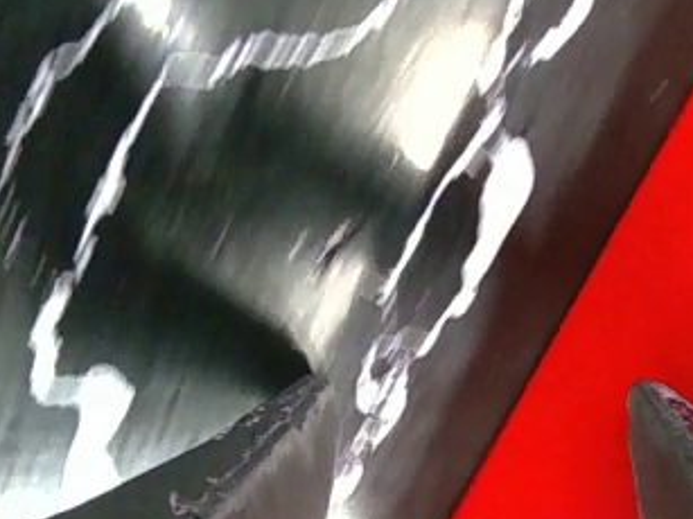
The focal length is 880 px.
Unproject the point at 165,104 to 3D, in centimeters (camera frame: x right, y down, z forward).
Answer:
(-2.3, -2.0, 12.0)

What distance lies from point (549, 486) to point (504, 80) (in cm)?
7.6

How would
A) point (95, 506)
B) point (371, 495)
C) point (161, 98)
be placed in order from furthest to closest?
point (371, 495)
point (161, 98)
point (95, 506)

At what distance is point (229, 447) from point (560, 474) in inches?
2.91

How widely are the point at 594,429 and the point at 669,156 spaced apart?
0.051 m

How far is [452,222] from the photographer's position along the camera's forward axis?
14.7 cm

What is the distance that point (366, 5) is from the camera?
4.86 inches

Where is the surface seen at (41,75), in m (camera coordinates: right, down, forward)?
(-0.036, -0.022, 0.113)

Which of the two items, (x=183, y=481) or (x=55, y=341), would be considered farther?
(x=55, y=341)

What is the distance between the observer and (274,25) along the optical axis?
0.120 metres

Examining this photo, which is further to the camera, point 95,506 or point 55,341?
point 55,341

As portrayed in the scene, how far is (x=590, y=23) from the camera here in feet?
0.453

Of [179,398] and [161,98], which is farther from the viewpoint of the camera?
[179,398]

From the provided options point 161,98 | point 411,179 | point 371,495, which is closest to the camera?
point 161,98

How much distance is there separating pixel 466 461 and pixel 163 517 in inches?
3.91

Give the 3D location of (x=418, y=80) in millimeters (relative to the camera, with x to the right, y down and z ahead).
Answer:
(11, -27, 132)

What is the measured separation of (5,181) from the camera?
4.62 inches

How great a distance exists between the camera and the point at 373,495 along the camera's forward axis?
0.562 feet

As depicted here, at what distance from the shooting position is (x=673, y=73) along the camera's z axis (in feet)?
0.490

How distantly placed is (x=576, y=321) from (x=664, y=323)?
0.070 feet

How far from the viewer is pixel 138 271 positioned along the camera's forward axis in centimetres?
13.0

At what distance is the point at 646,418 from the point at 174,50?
0.280 feet

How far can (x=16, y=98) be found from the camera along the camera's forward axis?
0.372 feet
